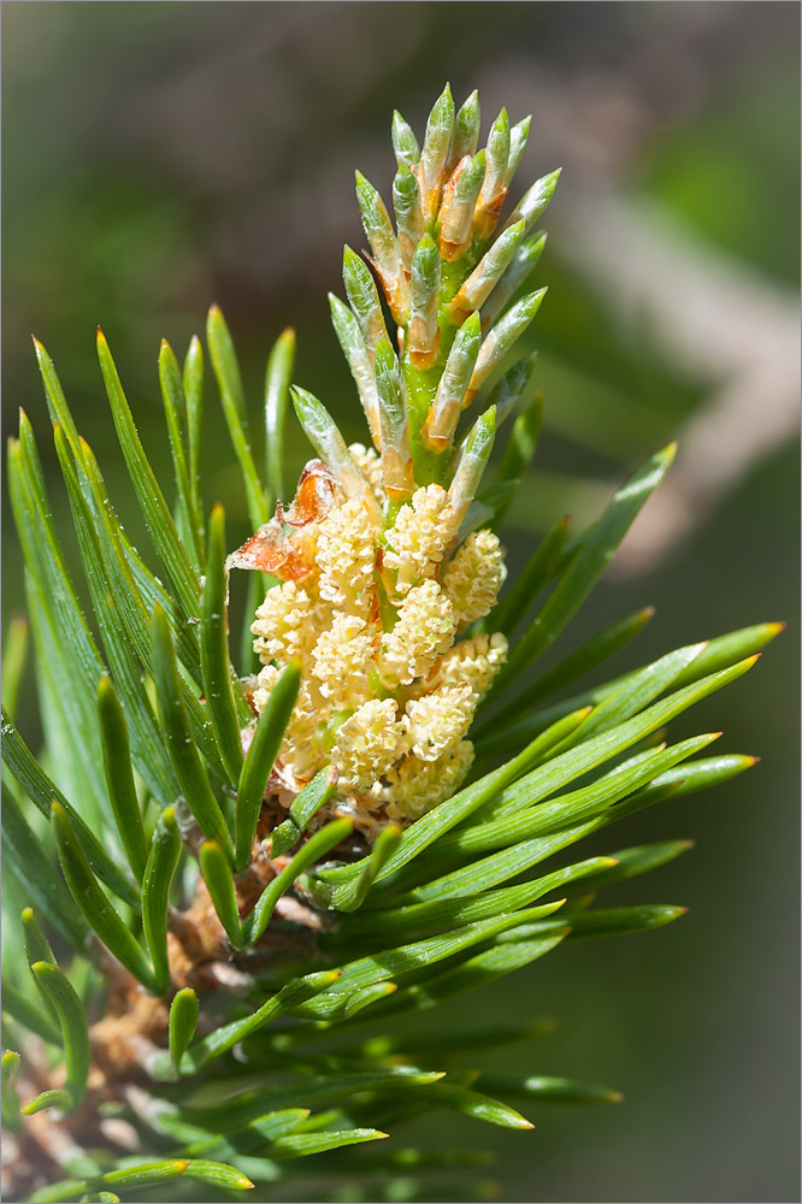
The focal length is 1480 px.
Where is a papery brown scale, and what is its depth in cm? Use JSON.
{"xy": [272, 554], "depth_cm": 12.1}
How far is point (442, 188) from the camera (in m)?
0.119
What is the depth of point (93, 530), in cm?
11.8
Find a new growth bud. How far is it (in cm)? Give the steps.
Position in the image: (435, 153)
Endpoints: (426, 224), (446, 84)
Size in pixels = √((446 - 426)² + (224 - 84)²) = 141 px
Physical size ≈ 1.1 cm
Depth = focal length × physical size / size in pixels = 1480 × 1.1 / 141 = 11.5 cm
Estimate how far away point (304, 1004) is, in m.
0.120
